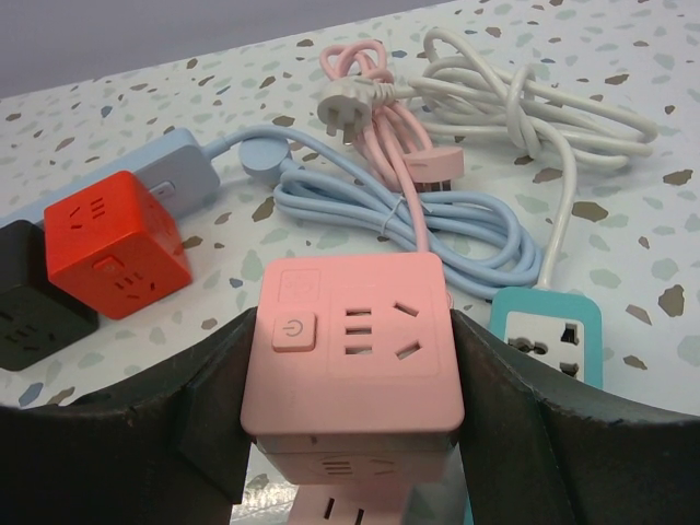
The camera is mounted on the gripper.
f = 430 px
Q: What distance is the surface at x=539, y=397 from the camera at (meters)? A rough figure will do.
A: 0.08
Q: What distance is the surface at x=428, y=358 from the camera at (meters)? A rough figure will do.
A: 0.12
Q: What distance is the surface at x=251, y=225 from the camera at (meters)? A rough figure will do.
A: 0.31
